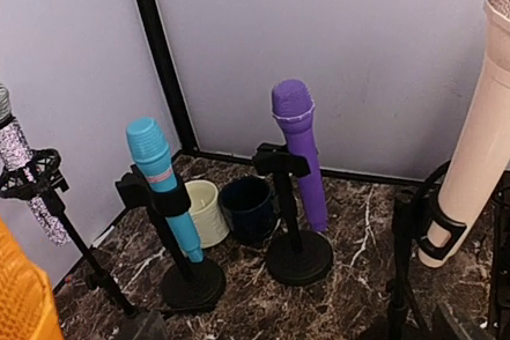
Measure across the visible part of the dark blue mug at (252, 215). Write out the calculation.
True size ≈ 11.5 cm
Edges: (238, 180), (263, 240)
Size in pixels = √((263 − 238)² + (240 − 180)²) = 65 px
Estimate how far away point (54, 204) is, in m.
0.375
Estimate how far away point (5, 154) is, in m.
0.385
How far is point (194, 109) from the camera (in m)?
0.957
